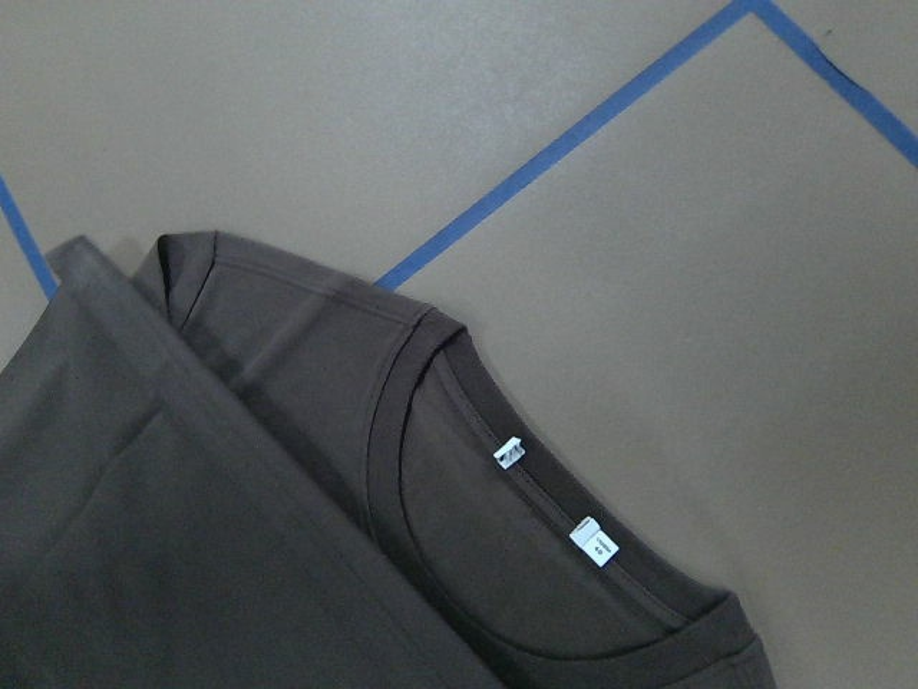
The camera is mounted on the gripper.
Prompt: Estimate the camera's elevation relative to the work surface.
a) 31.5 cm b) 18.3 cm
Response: a

